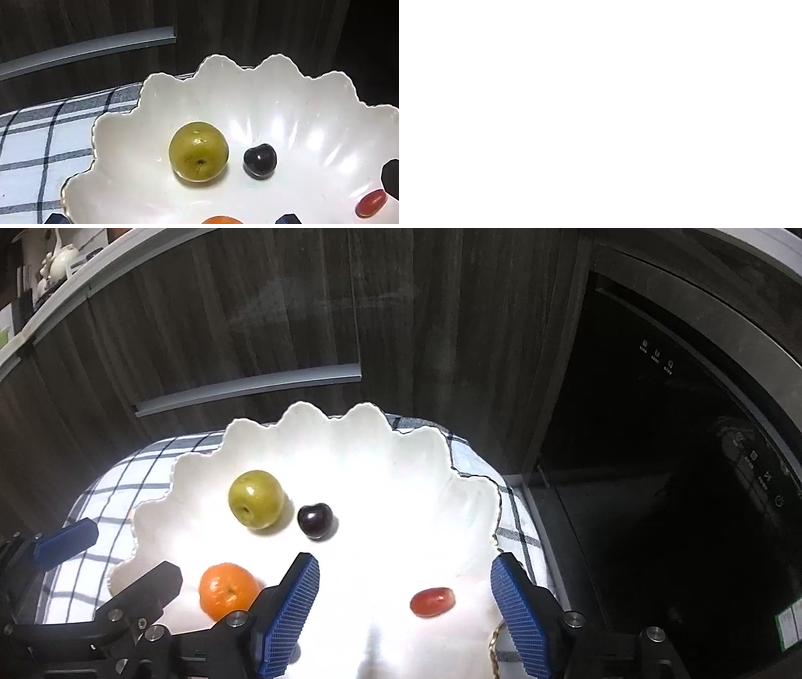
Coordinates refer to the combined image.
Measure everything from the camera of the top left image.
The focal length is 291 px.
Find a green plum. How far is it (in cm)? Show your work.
Pixel: (198, 151)
Opposite edges: (198, 121), (198, 183)
Span in the image = 183 - 121 = 62 px
Real span ≈ 4.9 cm
Distance = focal length × real span / span in the image = 291 × 4.9 / 62 = 23.0 cm
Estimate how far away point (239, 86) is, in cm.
26.5
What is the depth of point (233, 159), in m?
0.258
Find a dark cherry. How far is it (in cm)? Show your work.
Pixel: (260, 161)
Opposite edges: (260, 145), (260, 180)
Span in the image = 180 - 145 = 35 px
Real span ≈ 3.0 cm
Distance = focal length × real span / span in the image = 291 × 3.0 / 35 = 24.9 cm
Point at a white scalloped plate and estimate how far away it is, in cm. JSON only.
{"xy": [317, 110], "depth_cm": 25.0}
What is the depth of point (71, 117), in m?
0.313
